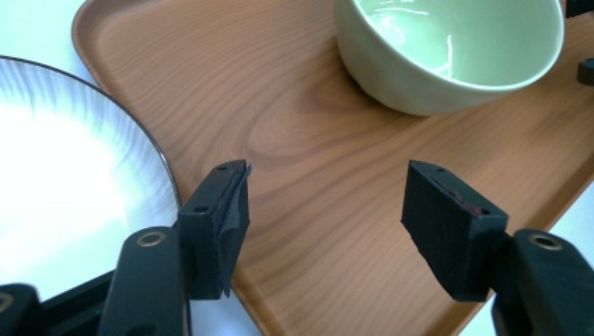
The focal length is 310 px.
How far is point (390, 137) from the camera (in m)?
0.194
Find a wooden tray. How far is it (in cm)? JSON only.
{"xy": [223, 70], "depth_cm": 18.5}
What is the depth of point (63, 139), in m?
0.148
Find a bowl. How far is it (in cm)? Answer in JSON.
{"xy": [437, 55], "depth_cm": 21.1}
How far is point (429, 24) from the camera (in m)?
0.213
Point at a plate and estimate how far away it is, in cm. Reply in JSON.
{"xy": [87, 185], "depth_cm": 14.6}
